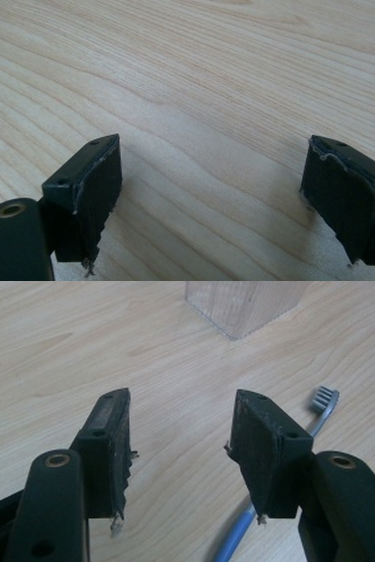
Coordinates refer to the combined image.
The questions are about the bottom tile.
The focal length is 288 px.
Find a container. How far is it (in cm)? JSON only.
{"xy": [246, 285], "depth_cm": 22.7}
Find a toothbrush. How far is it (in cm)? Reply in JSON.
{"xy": [326, 400], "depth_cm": 23.8}
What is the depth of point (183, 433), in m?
0.229
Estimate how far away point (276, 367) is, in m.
0.266
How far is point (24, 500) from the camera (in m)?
0.059
